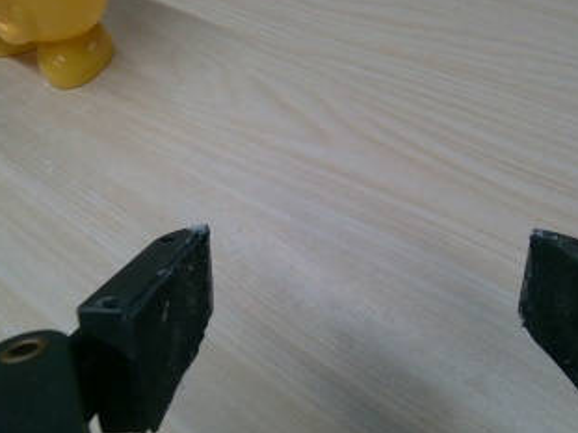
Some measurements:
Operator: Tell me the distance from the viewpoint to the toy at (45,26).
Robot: 199 millimetres.
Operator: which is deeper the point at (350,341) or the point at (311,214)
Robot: The point at (311,214).
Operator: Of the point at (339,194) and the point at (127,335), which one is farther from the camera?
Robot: The point at (339,194).
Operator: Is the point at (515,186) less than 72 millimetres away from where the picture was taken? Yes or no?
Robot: No.
